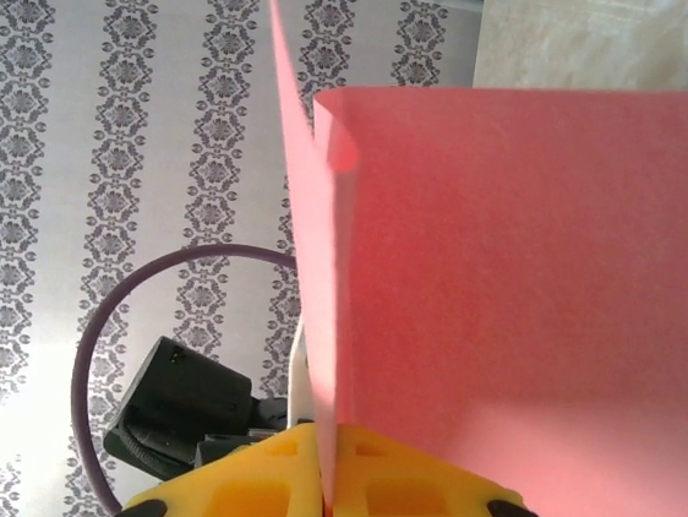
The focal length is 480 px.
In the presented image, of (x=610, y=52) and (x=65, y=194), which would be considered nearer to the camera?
(x=610, y=52)

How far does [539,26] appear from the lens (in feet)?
1.591

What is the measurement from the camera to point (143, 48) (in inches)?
25.67

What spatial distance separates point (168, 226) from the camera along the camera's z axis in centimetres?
67.5

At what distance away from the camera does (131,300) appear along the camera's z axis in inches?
26.20

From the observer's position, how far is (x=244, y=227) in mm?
689

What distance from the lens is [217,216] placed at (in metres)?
0.683

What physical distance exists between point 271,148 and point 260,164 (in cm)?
2.7

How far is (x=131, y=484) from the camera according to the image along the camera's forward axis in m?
0.660

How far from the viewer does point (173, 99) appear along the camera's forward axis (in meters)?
0.663

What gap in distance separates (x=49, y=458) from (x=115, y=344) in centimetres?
20.6

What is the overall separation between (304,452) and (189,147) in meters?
0.657

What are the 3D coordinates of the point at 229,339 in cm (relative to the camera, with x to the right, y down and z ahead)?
(-16.7, 11.9, 69.6)

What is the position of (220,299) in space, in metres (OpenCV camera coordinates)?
(-0.178, 0.059, 0.690)

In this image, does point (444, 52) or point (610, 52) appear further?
point (444, 52)

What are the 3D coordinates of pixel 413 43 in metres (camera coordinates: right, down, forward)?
(0.098, -0.307, 0.694)

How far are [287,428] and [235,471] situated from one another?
194 mm

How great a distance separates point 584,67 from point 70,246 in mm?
652

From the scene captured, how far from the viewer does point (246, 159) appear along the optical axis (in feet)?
2.237

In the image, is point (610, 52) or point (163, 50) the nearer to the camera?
point (610, 52)

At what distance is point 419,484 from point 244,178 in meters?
0.649
